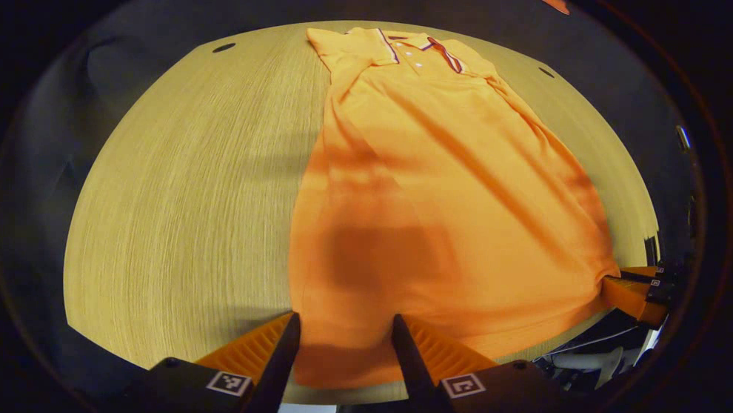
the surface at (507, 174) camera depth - 19.3 centimeters.
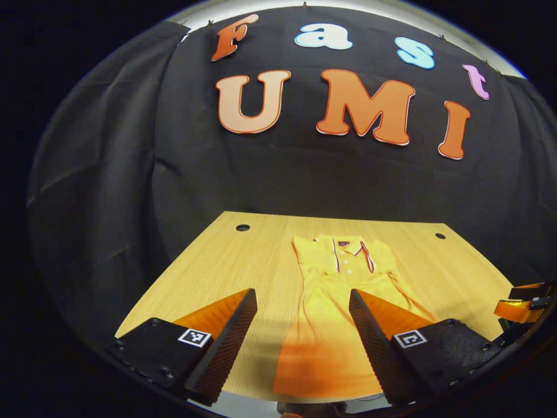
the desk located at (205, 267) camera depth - 46.1 centimeters.
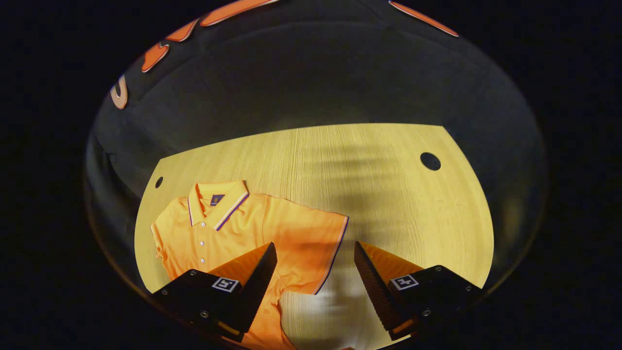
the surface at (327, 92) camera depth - 26.9 centimeters.
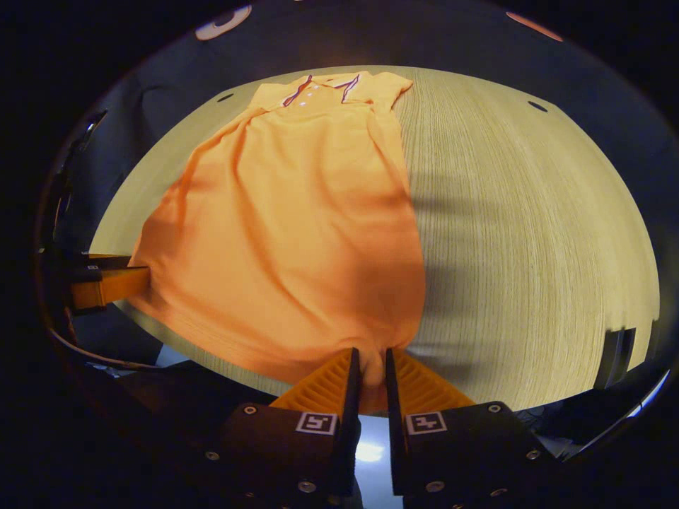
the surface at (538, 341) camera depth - 10.7 centimeters.
